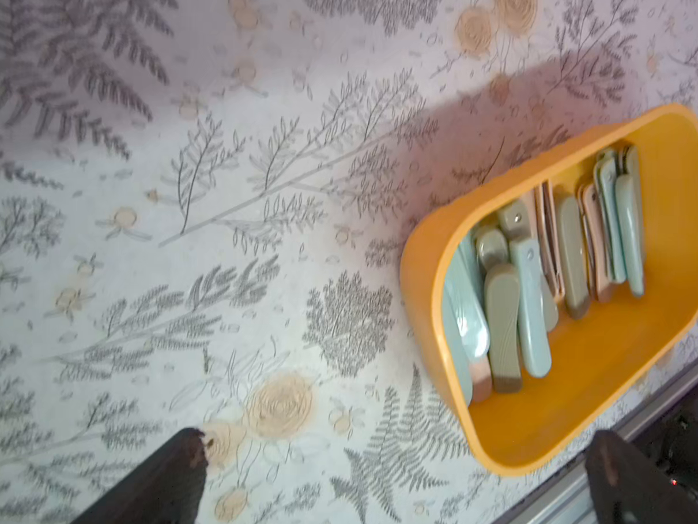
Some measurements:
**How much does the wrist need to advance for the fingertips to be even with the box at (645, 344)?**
It's 0.159 m.

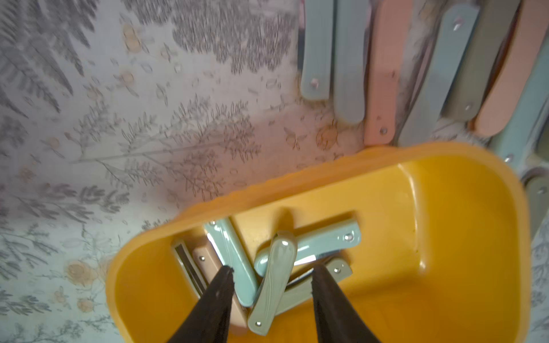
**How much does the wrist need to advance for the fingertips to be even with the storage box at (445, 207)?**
It's 0.057 m.

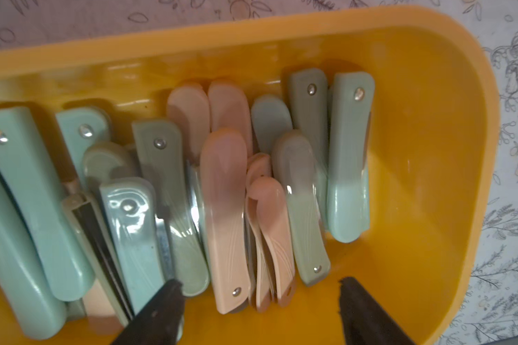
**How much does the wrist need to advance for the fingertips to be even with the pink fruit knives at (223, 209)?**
It's 0.039 m.

